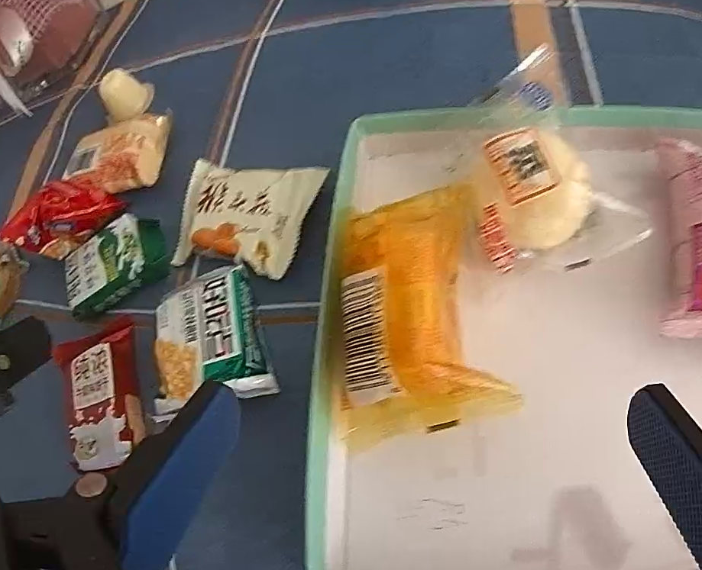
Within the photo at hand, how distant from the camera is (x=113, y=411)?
0.703 feet

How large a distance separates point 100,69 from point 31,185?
14.0cm

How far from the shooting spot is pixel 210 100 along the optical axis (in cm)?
31.9

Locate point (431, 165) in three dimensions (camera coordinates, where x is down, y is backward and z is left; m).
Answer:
(-0.063, -0.238, -0.041)

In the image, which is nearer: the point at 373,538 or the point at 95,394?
the point at 373,538

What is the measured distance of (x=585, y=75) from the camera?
0.248m

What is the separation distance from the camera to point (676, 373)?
17.2 cm

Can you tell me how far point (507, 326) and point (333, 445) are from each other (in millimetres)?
93

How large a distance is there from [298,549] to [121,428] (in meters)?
0.105

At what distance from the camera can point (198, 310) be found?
0.223 metres

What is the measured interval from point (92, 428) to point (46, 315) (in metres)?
0.119

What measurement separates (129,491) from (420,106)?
0.255m

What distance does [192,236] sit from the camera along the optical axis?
24.9 centimetres

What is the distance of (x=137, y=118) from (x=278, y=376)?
20.4 centimetres

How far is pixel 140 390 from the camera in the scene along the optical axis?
24.1cm

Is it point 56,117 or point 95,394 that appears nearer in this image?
point 95,394

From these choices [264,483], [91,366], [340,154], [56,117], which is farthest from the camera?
[56,117]

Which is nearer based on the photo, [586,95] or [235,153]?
[586,95]

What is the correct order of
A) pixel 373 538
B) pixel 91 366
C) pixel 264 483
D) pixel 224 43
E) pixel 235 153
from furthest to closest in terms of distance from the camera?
1. pixel 224 43
2. pixel 235 153
3. pixel 91 366
4. pixel 264 483
5. pixel 373 538

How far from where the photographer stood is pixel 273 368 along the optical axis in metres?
0.227

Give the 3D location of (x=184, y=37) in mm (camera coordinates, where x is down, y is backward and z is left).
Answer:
(-221, -372, 163)

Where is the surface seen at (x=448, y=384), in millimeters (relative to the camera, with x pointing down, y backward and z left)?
(35, -161, -33)

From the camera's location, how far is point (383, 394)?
168 millimetres
